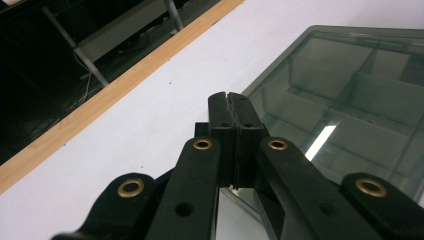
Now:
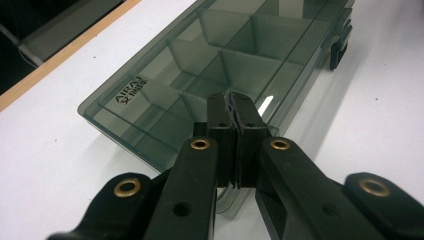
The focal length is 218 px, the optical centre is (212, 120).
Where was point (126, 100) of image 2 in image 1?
hidden
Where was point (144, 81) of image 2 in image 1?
hidden
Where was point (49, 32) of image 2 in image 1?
[101, 37]
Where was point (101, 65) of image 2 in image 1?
[178, 92]
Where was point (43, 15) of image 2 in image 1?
[97, 21]
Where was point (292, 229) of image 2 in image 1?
on the gripper
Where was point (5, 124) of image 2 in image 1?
[92, 140]
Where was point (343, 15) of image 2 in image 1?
out of view
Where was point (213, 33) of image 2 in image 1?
[301, 79]
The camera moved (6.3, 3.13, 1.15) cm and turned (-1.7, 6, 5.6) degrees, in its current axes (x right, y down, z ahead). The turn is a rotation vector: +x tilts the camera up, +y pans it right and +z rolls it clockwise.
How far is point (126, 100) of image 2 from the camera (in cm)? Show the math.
In image 1: hidden, so can't triangulate
Estimated depth ≈ 15.8 cm
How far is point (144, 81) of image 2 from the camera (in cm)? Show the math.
In image 1: hidden, so can't triangulate
Estimated depth ≈ 16.2 cm
